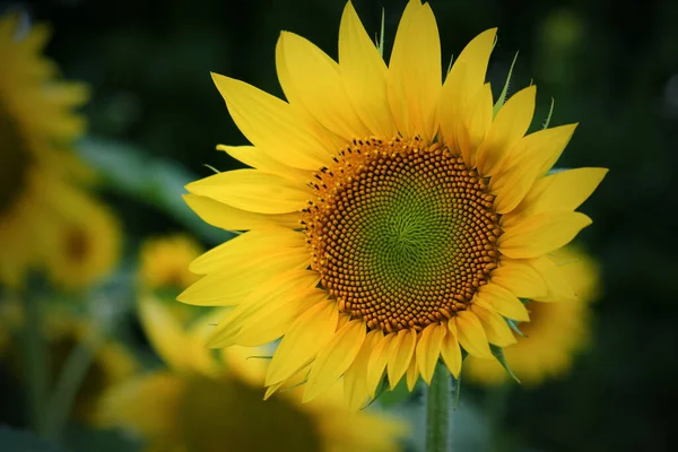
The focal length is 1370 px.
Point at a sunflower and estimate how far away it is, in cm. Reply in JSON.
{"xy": [548, 329], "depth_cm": 128.0}
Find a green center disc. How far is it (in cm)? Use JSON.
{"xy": [401, 233], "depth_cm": 70.4}
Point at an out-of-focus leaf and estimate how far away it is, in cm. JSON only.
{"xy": [147, 182], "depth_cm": 105.1}
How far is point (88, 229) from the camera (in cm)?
122.7
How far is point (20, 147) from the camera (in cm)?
112.7
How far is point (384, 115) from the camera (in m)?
0.686
